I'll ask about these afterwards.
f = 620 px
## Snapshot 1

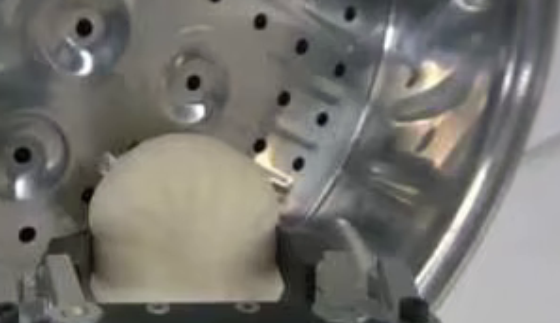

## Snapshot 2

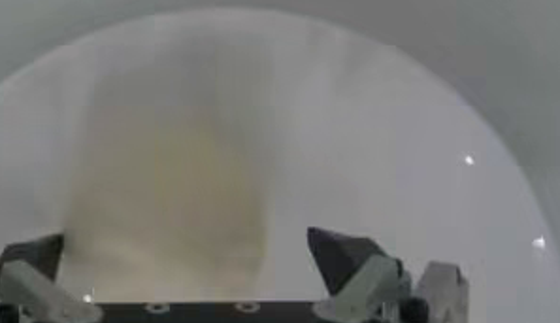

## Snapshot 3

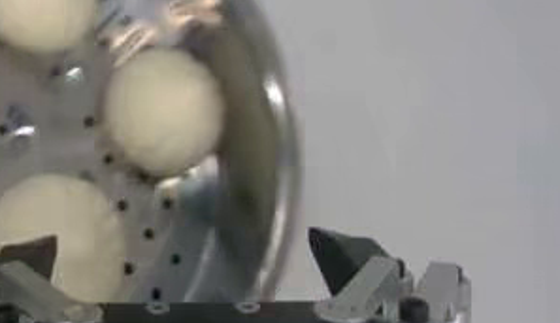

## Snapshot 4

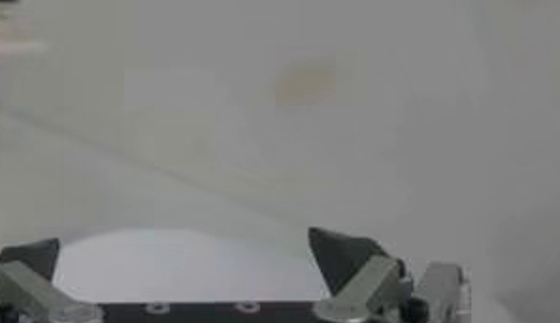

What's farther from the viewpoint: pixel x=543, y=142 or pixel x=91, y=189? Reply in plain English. Looks like pixel x=543, y=142.
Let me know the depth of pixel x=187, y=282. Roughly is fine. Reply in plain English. About 420mm.
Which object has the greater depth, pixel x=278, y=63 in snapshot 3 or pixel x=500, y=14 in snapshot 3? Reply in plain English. Pixel x=500, y=14 in snapshot 3.
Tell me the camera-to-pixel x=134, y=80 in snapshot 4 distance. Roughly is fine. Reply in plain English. Estimated at 642mm.
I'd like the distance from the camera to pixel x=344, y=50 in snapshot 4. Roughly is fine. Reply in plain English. I'd say 640mm.
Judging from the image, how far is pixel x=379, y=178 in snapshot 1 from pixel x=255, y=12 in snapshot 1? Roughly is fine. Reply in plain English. They're about 91mm apart.
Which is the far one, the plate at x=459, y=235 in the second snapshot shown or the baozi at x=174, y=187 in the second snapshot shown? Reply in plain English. The plate is the farther one.
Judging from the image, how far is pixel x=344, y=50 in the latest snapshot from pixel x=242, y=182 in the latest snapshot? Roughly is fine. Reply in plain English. They're about 172mm apart.
